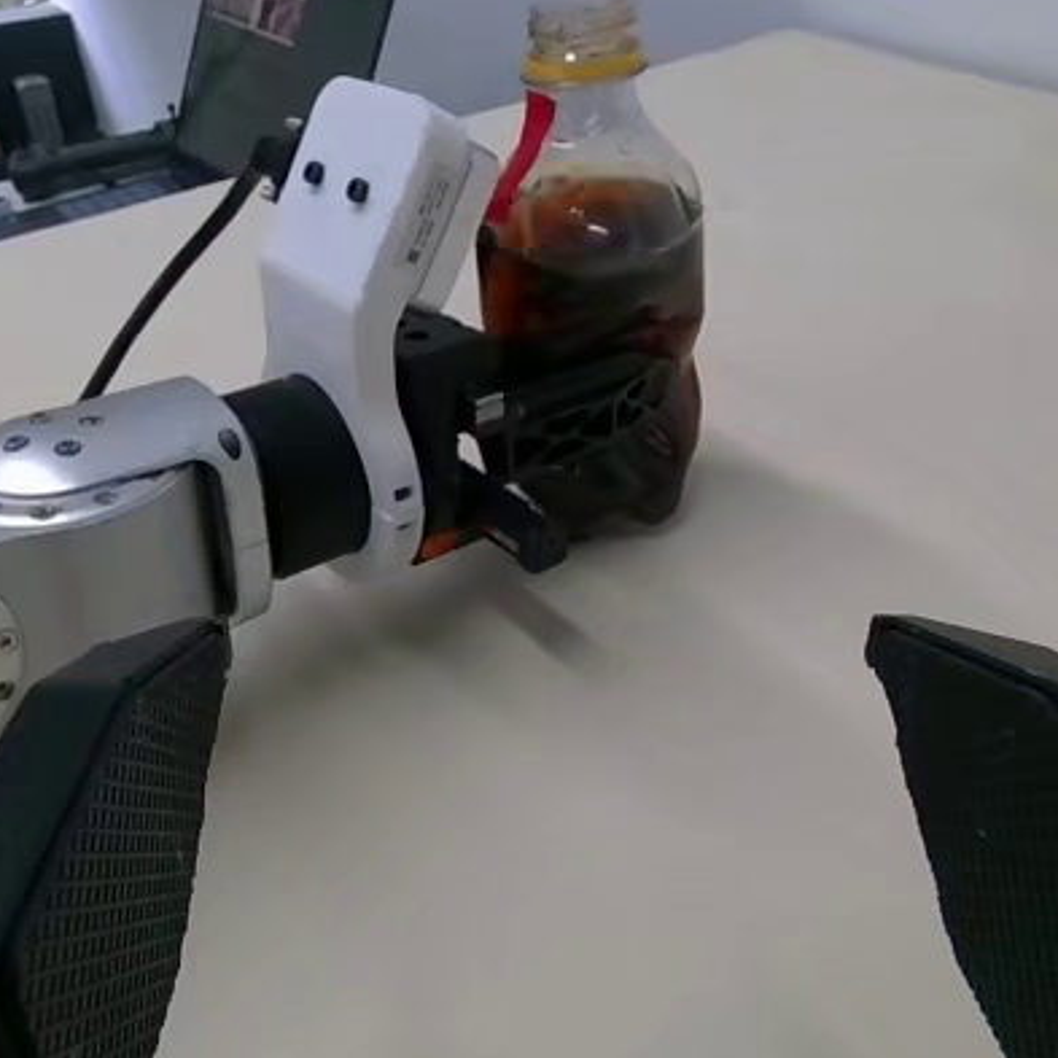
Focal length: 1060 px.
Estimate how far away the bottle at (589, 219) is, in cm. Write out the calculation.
True size ≈ 14.4 cm
Edge pixels: (583, 2), (598, 529)
Size in pixels = sqrt((598 - 583)^2 + (529 - 2)^2) = 527 px
Distance from the camera = focal length * true size / size in pixels = 1060 * 14.4 / 527 = 29.0 cm
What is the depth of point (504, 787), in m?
0.26
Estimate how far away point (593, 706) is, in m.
0.28
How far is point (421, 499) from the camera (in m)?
0.26
